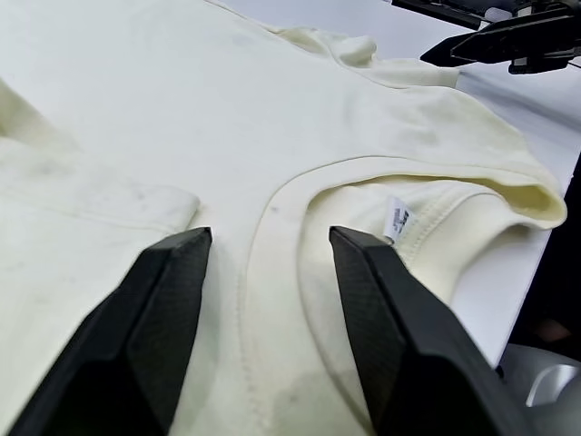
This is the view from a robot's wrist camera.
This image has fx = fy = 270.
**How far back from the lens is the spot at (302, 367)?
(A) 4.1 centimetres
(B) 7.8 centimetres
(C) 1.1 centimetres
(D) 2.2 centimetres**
B

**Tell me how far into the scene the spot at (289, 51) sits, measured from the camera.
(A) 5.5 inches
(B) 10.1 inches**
B

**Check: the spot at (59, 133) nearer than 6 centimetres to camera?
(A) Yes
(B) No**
B

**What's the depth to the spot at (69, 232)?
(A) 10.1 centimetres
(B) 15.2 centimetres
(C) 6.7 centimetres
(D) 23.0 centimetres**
A

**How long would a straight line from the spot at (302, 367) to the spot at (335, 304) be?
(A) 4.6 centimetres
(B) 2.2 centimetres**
B

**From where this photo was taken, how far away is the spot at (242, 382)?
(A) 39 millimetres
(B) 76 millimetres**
B

